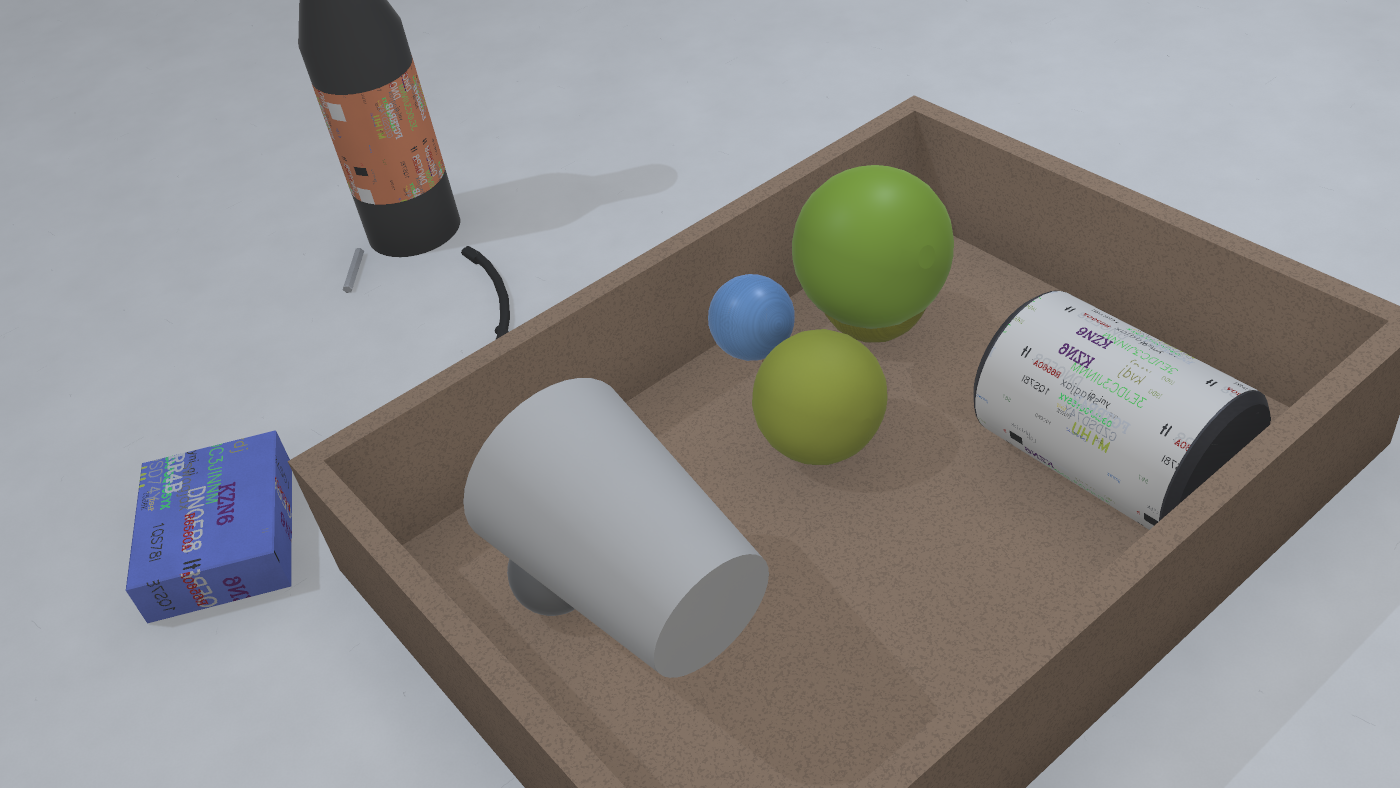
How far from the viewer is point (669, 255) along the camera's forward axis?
2.160 feet

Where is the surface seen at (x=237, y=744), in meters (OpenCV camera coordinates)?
(-0.199, 0.151, 0.562)

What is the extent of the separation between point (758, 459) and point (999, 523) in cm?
12.2

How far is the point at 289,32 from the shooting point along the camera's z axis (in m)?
1.080

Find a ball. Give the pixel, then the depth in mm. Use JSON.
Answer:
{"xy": [750, 316], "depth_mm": 624}

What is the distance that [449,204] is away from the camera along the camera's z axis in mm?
820

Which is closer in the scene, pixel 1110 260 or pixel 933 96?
pixel 1110 260

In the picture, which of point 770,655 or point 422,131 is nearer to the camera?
point 770,655

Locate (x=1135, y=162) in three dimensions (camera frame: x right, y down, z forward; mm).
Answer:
(266, -142, 798)

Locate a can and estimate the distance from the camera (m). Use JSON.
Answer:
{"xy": [1112, 405], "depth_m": 0.552}

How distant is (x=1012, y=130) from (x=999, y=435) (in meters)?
0.303

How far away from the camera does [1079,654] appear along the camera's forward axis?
0.472 metres

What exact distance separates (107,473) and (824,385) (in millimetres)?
394

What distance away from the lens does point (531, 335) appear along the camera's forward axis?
0.624 m

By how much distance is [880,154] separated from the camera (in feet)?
2.393

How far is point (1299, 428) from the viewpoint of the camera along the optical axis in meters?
0.521

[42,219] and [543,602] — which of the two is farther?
[42,219]

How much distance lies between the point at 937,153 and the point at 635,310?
204 millimetres

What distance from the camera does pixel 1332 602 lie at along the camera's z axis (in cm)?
54.7
